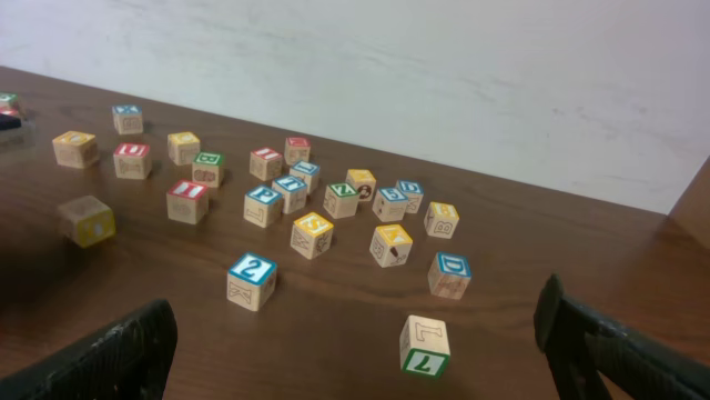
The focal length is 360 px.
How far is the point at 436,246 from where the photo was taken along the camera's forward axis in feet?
1.371

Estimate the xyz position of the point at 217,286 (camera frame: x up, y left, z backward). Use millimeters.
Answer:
(-75, 113, -305)

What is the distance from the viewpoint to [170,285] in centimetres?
29.7

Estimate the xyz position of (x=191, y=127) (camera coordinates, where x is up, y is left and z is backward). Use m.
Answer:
(0.109, 0.245, -0.550)

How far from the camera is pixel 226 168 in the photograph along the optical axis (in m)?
0.470

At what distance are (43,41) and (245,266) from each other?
583 mm

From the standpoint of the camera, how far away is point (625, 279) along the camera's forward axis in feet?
1.441

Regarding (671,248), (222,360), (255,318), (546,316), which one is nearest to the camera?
(546,316)

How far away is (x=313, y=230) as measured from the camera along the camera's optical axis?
347 mm

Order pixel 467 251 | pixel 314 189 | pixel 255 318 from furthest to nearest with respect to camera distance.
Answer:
pixel 314 189 → pixel 467 251 → pixel 255 318

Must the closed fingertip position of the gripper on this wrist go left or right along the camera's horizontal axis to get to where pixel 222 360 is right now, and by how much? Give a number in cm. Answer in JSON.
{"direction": "left", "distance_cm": 9.0}

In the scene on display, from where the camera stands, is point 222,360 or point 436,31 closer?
point 222,360

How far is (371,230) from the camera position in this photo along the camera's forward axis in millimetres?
419

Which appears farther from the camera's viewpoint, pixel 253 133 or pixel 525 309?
pixel 253 133

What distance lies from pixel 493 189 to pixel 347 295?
35.7cm

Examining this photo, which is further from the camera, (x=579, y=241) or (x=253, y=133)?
(x=253, y=133)

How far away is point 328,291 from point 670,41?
593 millimetres

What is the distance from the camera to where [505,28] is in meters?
0.514

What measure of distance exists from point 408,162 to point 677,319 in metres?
0.387

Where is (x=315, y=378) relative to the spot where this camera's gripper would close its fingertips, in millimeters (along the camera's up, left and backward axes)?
(-93, 25, -160)

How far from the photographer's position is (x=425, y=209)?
484 millimetres

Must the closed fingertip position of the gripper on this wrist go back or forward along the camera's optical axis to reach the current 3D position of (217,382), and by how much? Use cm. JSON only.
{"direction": "forward", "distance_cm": 14.3}

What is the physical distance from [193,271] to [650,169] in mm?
713

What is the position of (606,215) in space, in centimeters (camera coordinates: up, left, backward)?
(-2.7, -41.7, -58.4)

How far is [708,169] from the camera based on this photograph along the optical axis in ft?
1.923

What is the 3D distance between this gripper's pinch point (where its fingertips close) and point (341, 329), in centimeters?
21.2

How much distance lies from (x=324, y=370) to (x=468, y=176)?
1.443ft
